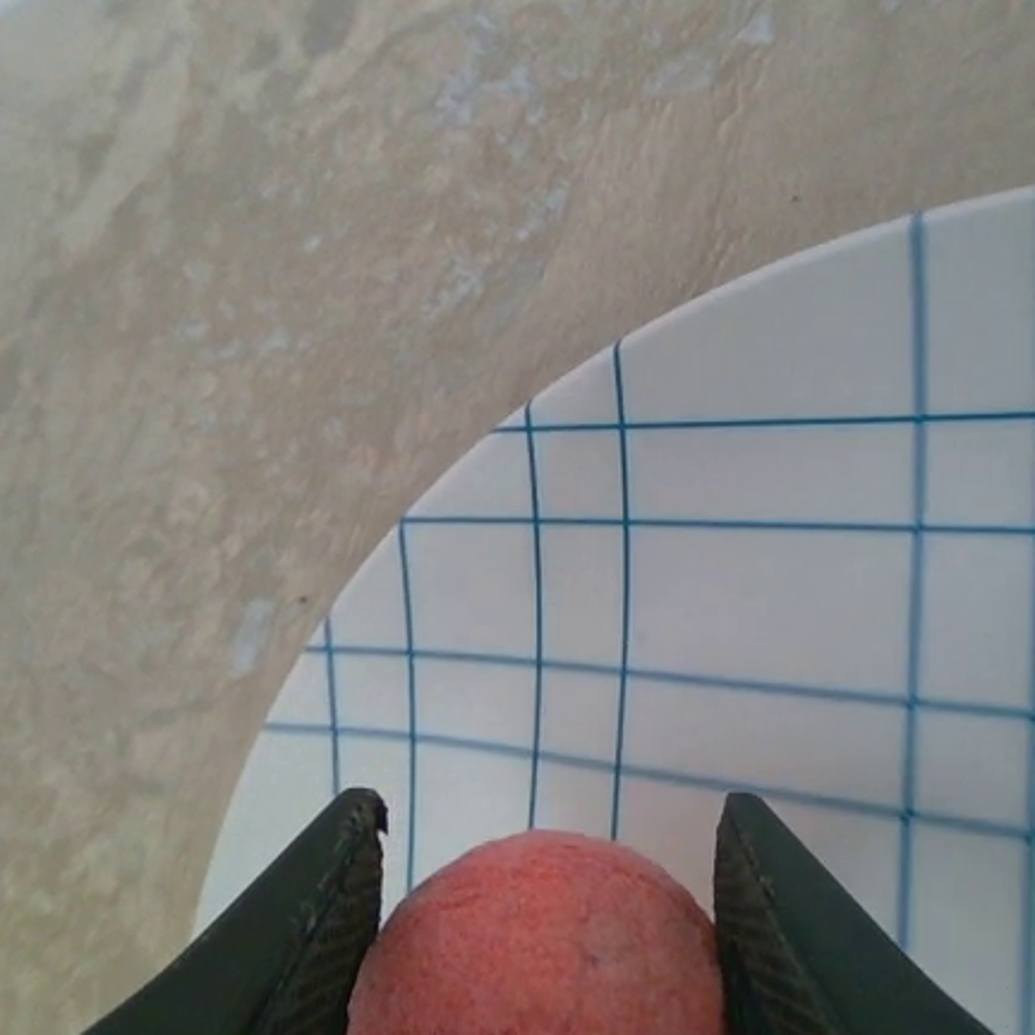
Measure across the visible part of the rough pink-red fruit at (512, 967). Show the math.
Actual span ≈ 3.1 cm
Edges: (362, 967), (717, 967)
Span in pixels = 717 - 362 = 355 px
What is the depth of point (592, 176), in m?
0.138
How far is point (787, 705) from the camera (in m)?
0.112
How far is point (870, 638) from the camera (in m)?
0.108
